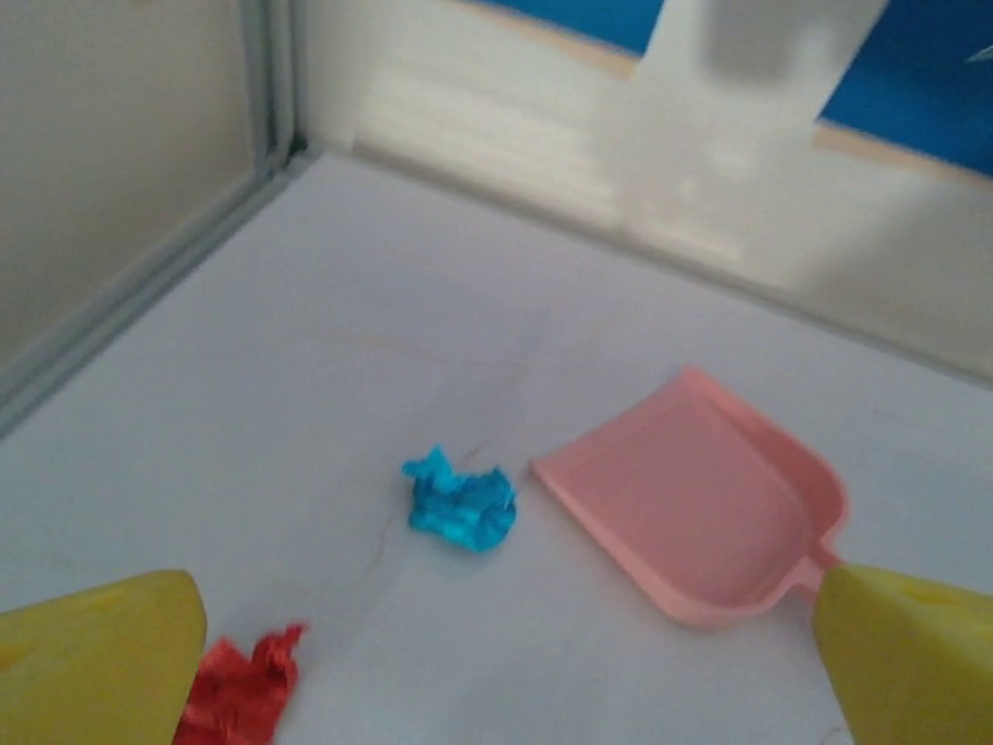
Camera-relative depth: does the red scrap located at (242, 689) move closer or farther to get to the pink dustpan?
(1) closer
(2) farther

(2) farther

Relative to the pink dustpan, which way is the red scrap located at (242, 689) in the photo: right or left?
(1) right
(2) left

(2) left

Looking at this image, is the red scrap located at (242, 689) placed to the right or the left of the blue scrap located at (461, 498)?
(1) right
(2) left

(2) left

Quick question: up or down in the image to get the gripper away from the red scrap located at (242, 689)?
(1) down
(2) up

(2) up

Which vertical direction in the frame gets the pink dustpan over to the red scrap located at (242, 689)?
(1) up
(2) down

(2) down

